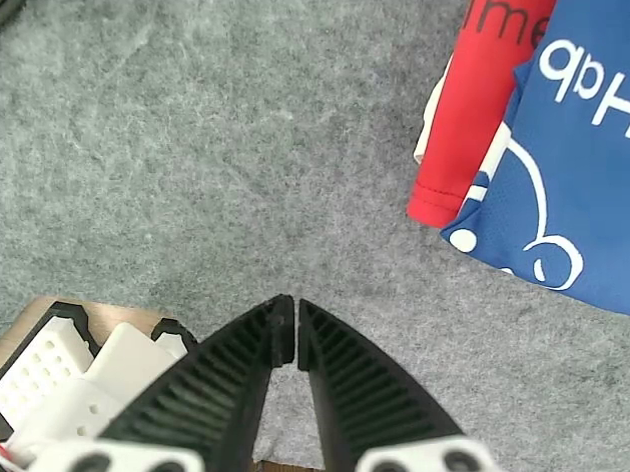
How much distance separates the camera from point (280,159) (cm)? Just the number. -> 21.6
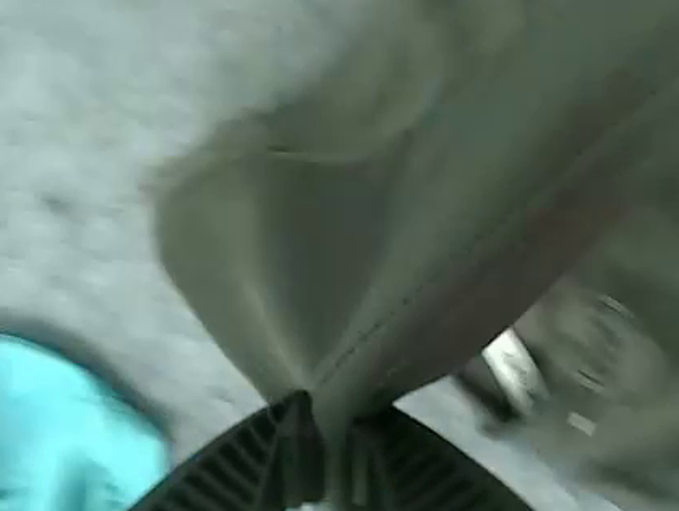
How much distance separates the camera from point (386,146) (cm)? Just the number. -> 22.3
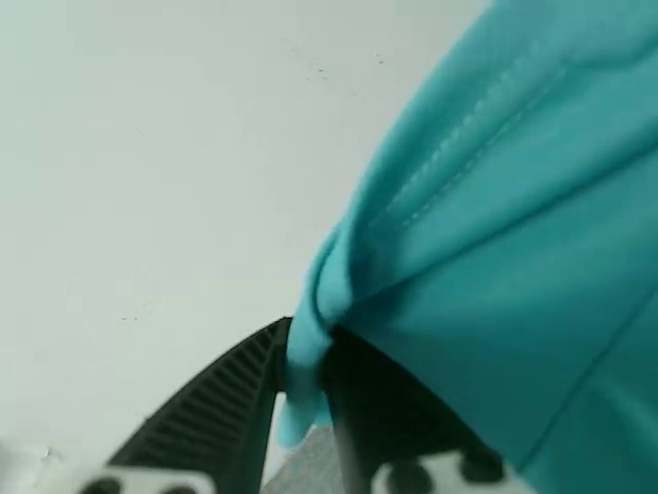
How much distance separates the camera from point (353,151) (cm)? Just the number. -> 25.5
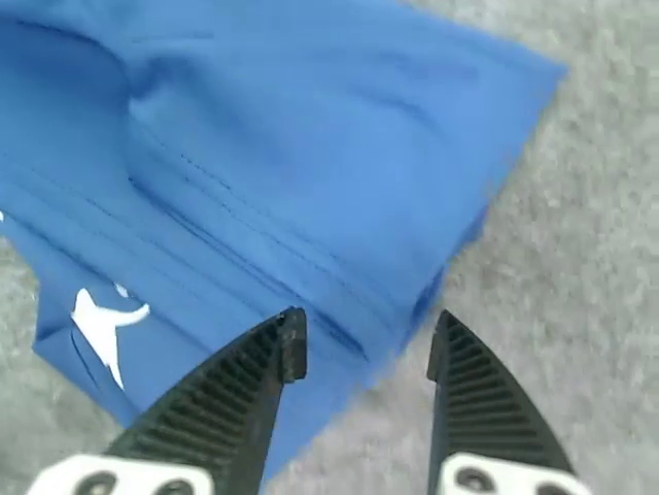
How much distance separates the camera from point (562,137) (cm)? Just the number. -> 17.5
